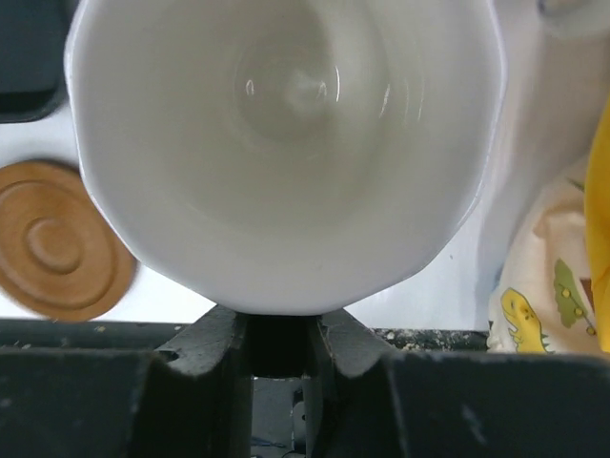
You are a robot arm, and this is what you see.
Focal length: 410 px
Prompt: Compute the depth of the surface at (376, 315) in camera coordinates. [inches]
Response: 10.4

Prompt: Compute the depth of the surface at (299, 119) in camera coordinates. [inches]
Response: 4.5

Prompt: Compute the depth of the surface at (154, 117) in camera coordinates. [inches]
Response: 3.4

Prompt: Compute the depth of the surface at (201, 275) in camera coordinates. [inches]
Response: 3.5

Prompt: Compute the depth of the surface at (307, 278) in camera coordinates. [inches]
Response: 3.6

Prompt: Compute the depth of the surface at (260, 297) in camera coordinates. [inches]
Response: 3.6

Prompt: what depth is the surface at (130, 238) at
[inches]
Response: 3.3

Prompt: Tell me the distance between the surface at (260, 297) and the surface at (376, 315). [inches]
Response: 7.3

